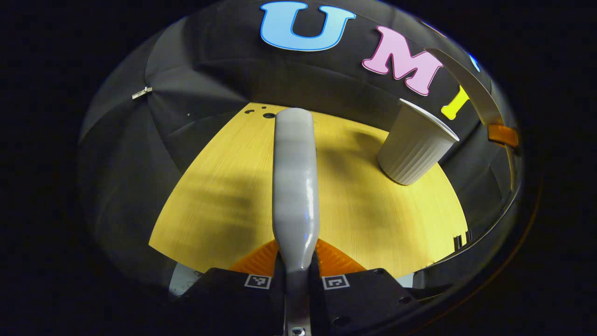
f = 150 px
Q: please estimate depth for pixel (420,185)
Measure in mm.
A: 435
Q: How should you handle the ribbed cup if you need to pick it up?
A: Grip it gently by its sides so that you don't crush it or knock it over.
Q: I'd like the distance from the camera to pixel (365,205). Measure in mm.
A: 335
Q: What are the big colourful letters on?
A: They are on the black cloth-like backdrop behind the table.
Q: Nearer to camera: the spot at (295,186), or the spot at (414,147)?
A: spot at (295,186)
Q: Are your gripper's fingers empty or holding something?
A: They are holding a long, smooth grey object.
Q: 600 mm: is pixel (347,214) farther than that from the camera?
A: No
